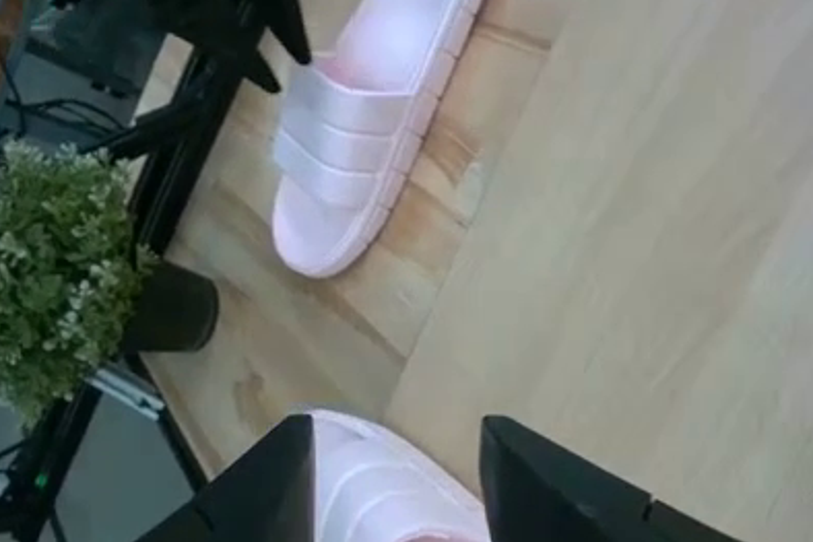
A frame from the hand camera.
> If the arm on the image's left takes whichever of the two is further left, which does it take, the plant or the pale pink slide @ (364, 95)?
the plant
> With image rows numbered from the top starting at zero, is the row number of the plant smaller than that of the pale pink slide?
no
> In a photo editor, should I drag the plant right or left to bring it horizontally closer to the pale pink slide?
right
